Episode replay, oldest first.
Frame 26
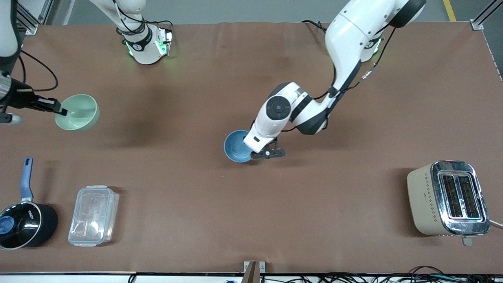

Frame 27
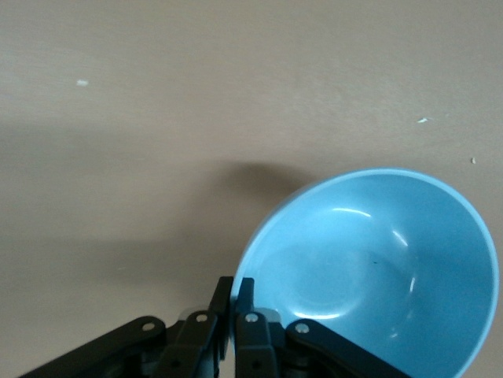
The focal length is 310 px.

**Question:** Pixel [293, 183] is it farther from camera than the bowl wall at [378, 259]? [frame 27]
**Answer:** Yes

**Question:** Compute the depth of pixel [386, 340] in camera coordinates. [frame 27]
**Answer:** About 7.0 in

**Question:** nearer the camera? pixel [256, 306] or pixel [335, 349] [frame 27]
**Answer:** Pixel [335, 349]

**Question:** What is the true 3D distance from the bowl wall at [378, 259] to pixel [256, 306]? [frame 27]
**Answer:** About 3.1 in

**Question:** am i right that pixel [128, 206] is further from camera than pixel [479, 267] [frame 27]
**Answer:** Yes

